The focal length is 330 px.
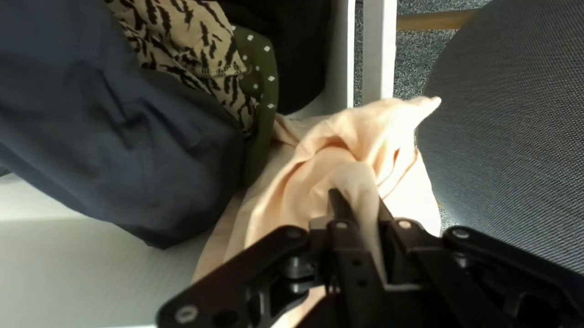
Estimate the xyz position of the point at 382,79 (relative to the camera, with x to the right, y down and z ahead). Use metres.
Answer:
(0.045, -0.043, 0.167)

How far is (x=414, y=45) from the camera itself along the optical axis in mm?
953

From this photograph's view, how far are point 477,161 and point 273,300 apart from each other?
33.7 centimetres

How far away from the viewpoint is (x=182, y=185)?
21.2cm

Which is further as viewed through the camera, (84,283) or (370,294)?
(84,283)

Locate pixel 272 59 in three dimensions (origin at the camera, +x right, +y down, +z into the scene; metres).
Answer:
(-0.014, -0.073, 0.230)

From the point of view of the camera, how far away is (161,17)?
21.5cm

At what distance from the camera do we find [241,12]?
0.228 m

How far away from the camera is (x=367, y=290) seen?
8.5 cm

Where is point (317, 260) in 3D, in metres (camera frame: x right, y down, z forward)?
(0.009, 0.034, 0.120)

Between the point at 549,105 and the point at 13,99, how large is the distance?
1.199 ft

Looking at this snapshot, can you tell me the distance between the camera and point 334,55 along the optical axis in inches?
10.05

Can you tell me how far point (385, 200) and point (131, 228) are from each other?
166 mm

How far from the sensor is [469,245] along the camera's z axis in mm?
114

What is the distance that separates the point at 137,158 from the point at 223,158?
0.056 meters

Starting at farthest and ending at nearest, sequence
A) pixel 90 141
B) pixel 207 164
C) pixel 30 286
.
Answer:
pixel 30 286
pixel 207 164
pixel 90 141

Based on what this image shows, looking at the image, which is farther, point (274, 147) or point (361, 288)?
point (274, 147)

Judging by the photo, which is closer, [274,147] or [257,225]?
[257,225]

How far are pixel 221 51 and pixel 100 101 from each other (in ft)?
0.288

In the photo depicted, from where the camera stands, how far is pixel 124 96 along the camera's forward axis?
16.7 centimetres

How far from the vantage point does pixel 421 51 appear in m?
0.960

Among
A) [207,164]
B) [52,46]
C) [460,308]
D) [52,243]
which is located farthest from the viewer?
[52,243]

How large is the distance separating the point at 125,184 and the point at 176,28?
10.5cm
